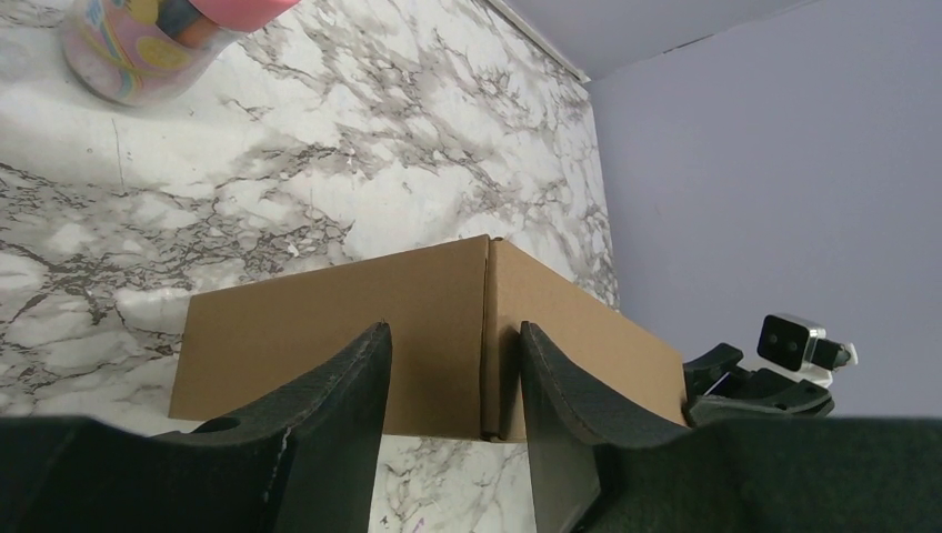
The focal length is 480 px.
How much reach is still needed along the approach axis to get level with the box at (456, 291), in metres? about 0.008 m
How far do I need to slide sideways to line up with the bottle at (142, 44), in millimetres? left by 124 mm
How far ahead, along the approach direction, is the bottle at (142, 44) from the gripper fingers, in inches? about 4.3 in
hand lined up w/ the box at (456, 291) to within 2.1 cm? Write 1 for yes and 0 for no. 1
